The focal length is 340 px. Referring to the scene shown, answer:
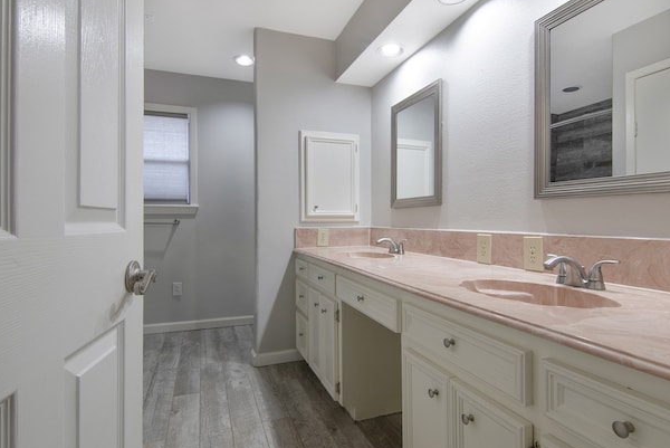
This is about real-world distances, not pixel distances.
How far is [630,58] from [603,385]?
103 centimetres

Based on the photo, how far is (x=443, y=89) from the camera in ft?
6.13

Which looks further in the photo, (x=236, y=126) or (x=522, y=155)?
(x=236, y=126)

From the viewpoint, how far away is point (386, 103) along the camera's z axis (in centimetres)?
248

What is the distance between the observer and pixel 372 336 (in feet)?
5.64

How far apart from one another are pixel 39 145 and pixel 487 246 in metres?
1.54

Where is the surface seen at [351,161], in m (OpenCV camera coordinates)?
(0.12, -0.48, 2.61)

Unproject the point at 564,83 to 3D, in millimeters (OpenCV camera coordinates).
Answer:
(840, -515, 1239)

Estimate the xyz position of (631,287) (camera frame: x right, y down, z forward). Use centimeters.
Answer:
(89, 19, 101)

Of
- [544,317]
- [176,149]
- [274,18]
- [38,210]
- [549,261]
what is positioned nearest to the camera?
[38,210]

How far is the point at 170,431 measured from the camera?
1.61m

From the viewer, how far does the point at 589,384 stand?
0.58m

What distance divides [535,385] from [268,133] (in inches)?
85.3

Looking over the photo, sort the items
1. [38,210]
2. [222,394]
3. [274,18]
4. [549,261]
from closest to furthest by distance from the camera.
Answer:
[38,210]
[549,261]
[222,394]
[274,18]

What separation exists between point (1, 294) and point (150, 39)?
2.84 metres

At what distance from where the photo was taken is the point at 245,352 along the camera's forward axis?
262 centimetres

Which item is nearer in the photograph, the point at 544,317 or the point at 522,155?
the point at 544,317

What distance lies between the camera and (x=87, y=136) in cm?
55

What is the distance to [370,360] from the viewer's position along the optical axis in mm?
1715

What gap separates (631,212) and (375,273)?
2.75 ft

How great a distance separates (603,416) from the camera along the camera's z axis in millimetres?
563

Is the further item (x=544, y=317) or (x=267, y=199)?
(x=267, y=199)

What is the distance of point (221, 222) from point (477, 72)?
2521mm
